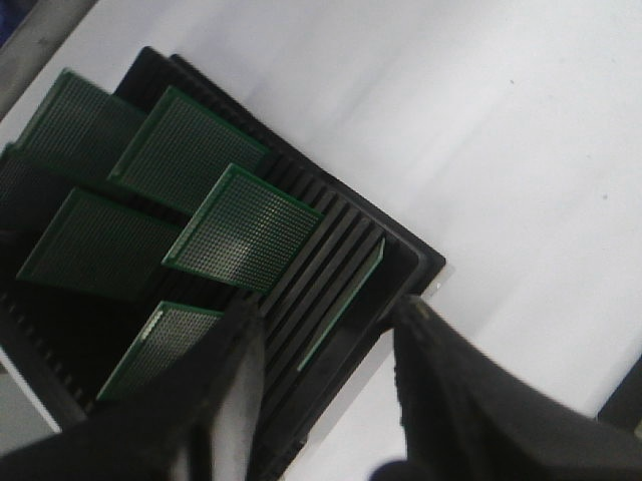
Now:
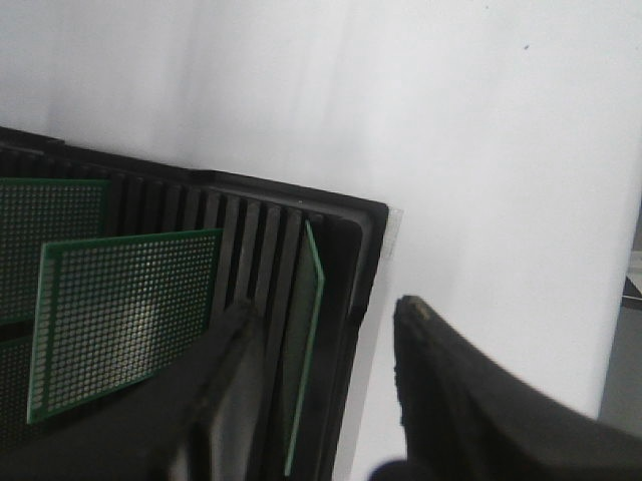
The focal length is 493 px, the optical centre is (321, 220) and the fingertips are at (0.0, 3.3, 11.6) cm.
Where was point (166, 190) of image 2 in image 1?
[302, 174]
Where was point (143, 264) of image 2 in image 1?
[270, 209]
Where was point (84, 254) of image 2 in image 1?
[246, 182]
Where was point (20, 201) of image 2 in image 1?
[217, 135]
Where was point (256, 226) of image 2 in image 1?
[348, 225]
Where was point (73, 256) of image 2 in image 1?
[240, 179]
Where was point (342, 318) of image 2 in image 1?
[373, 318]
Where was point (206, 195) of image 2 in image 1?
[325, 189]
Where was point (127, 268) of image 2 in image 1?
[261, 205]
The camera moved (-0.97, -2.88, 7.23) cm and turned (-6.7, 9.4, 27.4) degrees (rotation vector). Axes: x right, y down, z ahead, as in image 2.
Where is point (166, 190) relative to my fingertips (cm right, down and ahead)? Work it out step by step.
Match in image 1: (302, 174)
Lens distortion: small
With the camera's turn undone = (302, 174) rotated by (6.7, -9.4, -27.4) degrees = (188, 149)
Shift in y = 149 - 190 = -41 px
Pixels from centre = 149 - 220 = -71 px
Depth = (focal length · move down - pixels from centre · move ahead) / shift = (493 · (-2.88) - (-71) · 7.23) / (-41) = (-1419.84 - (-513.33)) / (-41) = -906.51 / (-41) = 22.1 cm
Right of the camera = (x - centre x) · depth / focal length = (166 - 321) · 22.1 / 493 = -6.9 cm
Down from the camera = (y - centre y) · depth / focal length = (190 - 220) · 22.1 / 493 = -1.3 cm
From the fingertips = (right, down, depth) - fingertips = (-6.9, -1.3, 22.1) - (0.0, 3.3, 11.6) = (-6.9, -4.6, 10.5) cm
Between the fingers? no
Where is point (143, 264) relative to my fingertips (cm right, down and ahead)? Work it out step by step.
Match in image 1: (270, 209)
Lens distortion: small
With the camera's turn undone = (270, 209) rotated by (6.7, -9.4, -27.4) degrees = (175, 197)
Shift in y = 197 - 264 = -67 px
Pixels from centre = 197 - 220 = -23 px
Depth = (focal length · move down - pixels from centre · move ahead) / shift = (493 · (-2.88) - (-23) · 7.23) / (-67) = (-1419.84 - (-166.29)) / (-67) = -1253.55 / (-67) = 18.7 cm
Right of the camera = (x - centre x) · depth / focal length = (143 - 321) · 18.7 / 493 = -6.8 cm
Down from the camera = (y - centre y) · depth / focal length = (264 - 220) · 18.7 / 493 = 1.7 cm
From the fingertips = (right, down, depth) - fingertips = (-6.8, 1.7, 18.7) - (0.0, 3.3, 11.6) = (-6.8, -1.6, 7.1) cm
Between the fingers? no
